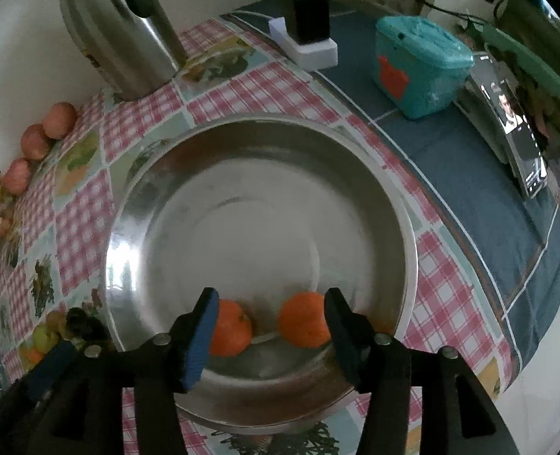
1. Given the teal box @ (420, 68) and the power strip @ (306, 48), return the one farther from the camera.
power strip
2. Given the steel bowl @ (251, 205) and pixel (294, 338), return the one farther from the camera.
steel bowl @ (251, 205)
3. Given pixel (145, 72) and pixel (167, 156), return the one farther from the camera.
pixel (145, 72)
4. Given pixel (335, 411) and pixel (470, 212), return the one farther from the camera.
pixel (470, 212)
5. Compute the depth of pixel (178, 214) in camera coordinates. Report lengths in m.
0.193
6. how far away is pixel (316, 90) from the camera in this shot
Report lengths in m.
0.215
